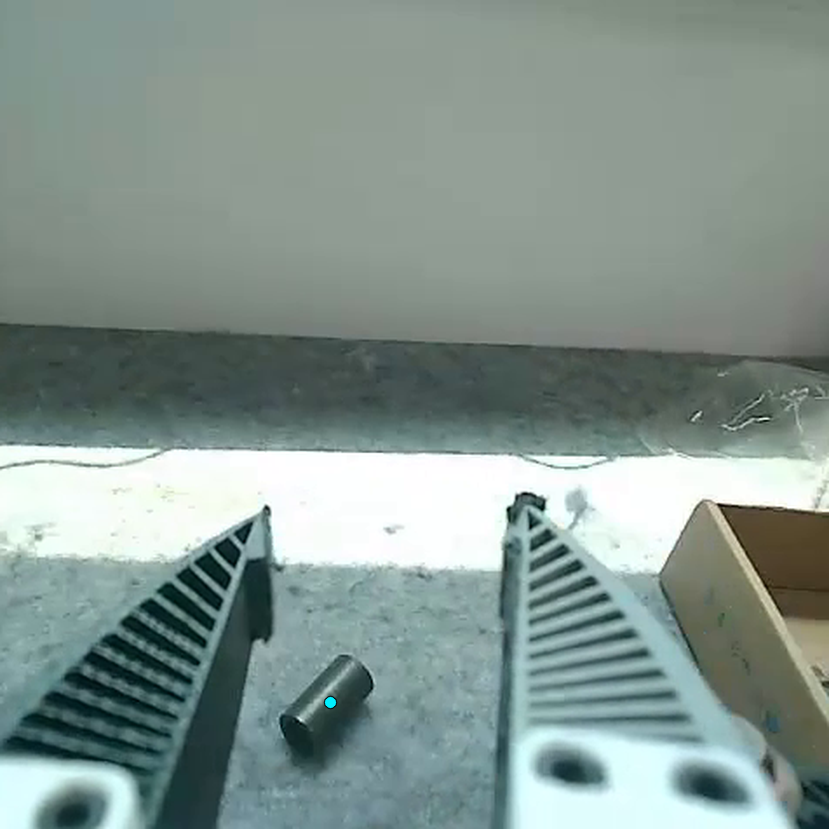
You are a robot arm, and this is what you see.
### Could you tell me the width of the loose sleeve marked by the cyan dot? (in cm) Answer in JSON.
{"value_cm": 2}

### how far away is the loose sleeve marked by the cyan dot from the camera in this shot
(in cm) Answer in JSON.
{"value_cm": 28}

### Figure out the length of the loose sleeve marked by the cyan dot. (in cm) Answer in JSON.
{"value_cm": 4}

